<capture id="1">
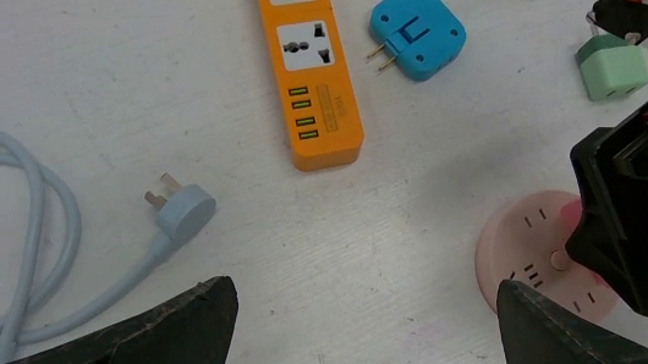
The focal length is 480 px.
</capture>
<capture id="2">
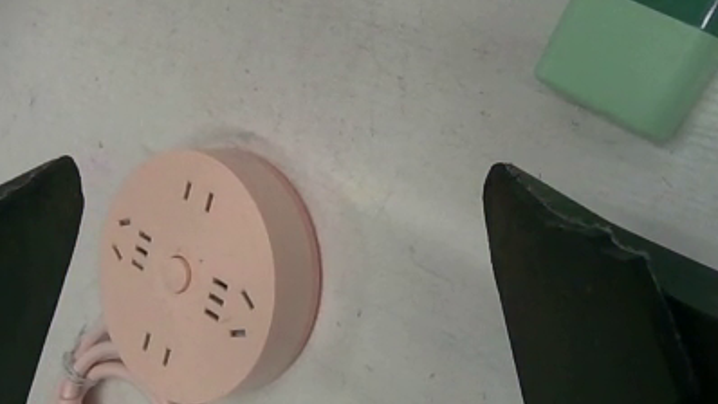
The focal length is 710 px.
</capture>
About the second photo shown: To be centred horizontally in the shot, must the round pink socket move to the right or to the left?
Right
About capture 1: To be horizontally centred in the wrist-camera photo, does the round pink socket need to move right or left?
Left
